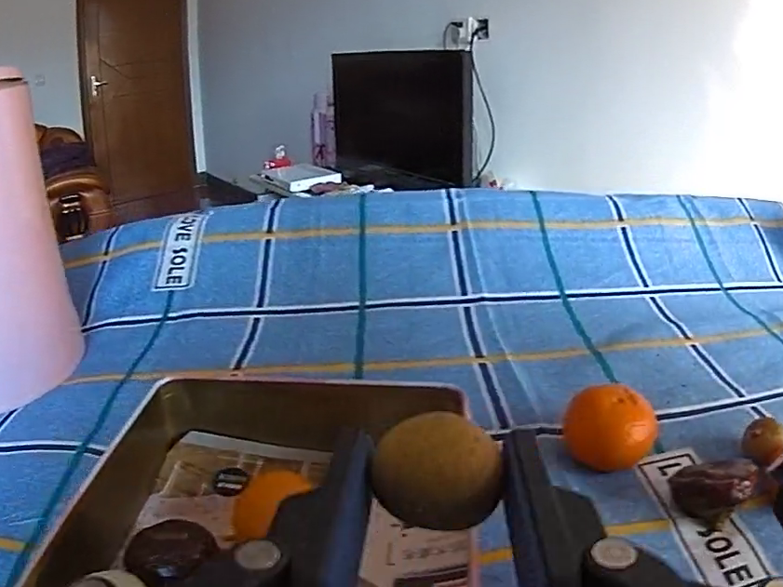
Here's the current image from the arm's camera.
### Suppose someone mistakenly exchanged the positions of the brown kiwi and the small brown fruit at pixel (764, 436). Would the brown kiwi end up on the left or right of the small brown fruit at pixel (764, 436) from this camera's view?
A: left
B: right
B

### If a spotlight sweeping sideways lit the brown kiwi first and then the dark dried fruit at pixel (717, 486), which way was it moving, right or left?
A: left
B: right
B

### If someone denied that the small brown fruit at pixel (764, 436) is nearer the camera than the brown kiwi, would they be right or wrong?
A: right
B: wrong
A

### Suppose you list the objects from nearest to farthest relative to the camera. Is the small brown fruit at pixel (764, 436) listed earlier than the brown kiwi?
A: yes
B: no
B

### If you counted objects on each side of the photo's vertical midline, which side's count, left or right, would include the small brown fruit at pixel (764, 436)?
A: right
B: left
A

